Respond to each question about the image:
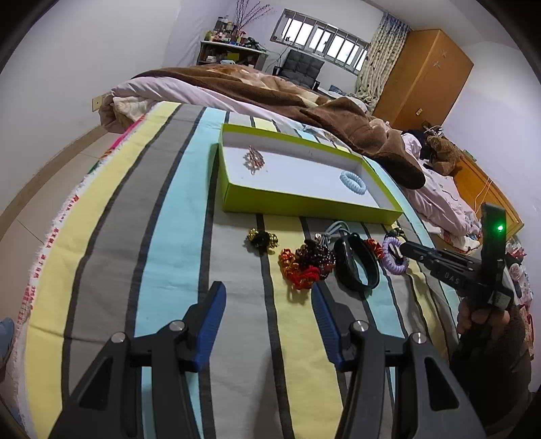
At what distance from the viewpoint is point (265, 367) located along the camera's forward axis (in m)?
0.121

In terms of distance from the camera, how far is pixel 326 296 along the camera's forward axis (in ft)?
0.318

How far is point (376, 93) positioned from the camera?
1859 millimetres

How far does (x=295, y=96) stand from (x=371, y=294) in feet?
2.767

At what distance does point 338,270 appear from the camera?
0.639 ft

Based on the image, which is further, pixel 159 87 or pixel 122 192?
pixel 159 87

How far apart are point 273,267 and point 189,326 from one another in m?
0.112

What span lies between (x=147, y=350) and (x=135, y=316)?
0.218 feet

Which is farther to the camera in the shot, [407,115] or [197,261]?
[407,115]

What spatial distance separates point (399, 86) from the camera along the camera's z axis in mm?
1474

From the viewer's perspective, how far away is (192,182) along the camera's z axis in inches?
8.36

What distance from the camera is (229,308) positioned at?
14.2cm

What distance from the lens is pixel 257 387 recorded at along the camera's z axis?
0.110 m

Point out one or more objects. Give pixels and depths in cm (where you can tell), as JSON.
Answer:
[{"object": "small gold-and-black bow", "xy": [262, 239], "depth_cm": 18.3}, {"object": "purple spiral hair tie", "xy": [392, 253]}, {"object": "glossy black smart band", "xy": [355, 267]}, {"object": "striped bedspread", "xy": [162, 236], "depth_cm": 15.9}, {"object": "shallow lime-green box", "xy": [304, 203], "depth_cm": 21.5}, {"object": "pale blue spiral hair tie", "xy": [353, 182]}]

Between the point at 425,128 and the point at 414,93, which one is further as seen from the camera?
the point at 425,128

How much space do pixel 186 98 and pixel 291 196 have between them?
528 mm

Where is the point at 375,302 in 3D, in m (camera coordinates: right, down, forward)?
(0.114, 0.074, 0.190)

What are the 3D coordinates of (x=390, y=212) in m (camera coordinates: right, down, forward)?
(0.184, -0.030, 0.270)
